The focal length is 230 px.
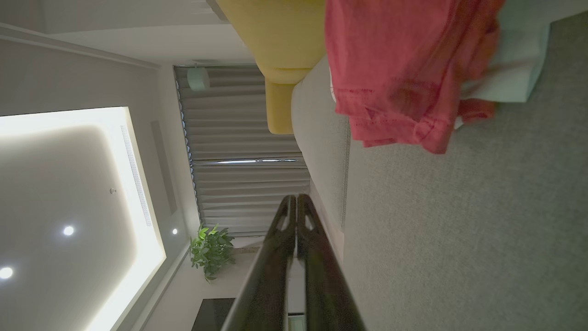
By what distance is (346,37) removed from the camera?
161mm

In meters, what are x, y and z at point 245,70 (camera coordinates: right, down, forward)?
(-0.727, -1.671, 3.305)

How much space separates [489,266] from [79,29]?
7.817ft

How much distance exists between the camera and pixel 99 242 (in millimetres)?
2369

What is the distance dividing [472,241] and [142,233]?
146.49 inches

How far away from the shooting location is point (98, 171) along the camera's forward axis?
2.376m

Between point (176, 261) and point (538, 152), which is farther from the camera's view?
point (176, 261)

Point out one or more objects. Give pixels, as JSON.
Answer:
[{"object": "garment", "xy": [399, 69]}]

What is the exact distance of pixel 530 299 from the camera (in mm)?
107

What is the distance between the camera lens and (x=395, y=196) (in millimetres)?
225

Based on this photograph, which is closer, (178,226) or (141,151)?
(141,151)

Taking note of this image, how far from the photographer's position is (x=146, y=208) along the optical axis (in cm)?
304.8

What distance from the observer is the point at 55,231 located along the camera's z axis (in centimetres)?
188.6

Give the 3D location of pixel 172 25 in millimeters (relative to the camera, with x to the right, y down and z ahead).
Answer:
(-835, -1082, 1502)

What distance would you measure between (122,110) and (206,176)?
153.4cm

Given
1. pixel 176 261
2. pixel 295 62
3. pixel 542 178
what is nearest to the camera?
pixel 542 178

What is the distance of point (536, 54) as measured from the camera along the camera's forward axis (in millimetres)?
97

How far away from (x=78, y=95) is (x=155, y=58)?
98.2cm
